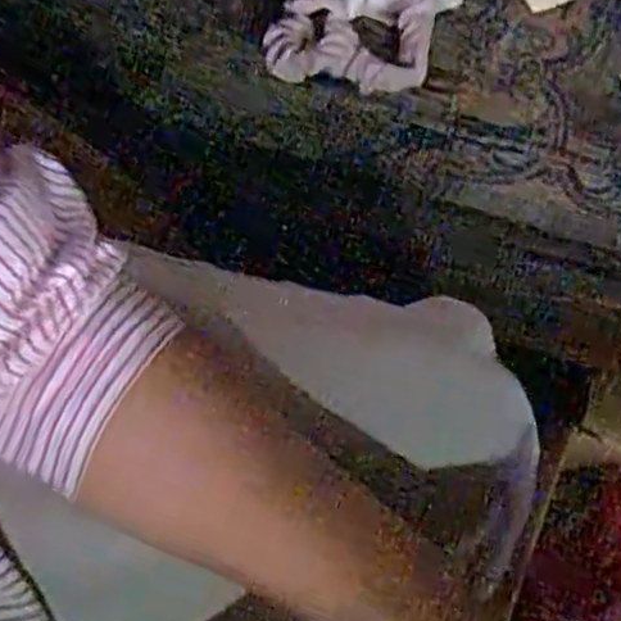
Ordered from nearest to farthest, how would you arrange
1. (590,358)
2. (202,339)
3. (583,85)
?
1. (202,339)
2. (583,85)
3. (590,358)

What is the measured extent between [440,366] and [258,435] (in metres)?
0.084

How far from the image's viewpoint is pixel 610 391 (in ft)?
2.027

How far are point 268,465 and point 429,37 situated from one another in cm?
30.5

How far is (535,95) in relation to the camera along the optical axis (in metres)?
0.536

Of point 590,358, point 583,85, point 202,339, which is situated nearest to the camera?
point 202,339

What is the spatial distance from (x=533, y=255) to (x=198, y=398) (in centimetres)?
28.2

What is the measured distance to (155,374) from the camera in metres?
0.354

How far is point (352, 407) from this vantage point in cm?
35.9

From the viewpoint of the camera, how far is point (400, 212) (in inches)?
22.46

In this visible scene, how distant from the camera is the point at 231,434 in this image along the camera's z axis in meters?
0.358

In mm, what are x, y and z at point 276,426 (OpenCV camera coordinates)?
(-13, 47, 359)

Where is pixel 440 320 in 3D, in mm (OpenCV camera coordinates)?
(59, 4, 396)

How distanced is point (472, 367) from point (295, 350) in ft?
0.259

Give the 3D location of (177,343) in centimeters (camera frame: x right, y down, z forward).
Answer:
(-5.2, 1.3, 35.2)

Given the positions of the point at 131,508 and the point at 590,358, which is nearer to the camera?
the point at 131,508

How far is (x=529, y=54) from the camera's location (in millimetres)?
547

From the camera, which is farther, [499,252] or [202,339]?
[499,252]

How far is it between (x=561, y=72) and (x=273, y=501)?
0.339 meters

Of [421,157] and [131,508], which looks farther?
[421,157]

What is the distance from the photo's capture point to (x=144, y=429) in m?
0.357

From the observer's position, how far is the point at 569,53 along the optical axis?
0.545 meters
